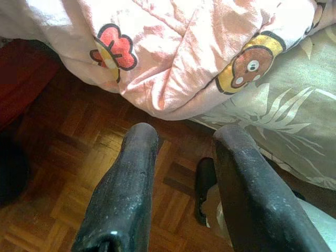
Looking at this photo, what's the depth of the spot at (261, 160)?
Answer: Approx. 6.9 centimeters.
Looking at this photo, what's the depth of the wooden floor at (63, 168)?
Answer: Approx. 67.6 centimeters.
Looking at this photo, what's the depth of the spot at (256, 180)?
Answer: Approx. 6.1 centimeters.
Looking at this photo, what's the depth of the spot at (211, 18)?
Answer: Approx. 21.6 centimeters.
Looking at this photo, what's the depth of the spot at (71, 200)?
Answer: Approx. 66.7 centimeters.
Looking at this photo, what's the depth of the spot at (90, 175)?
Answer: Approx. 66.9 centimeters.
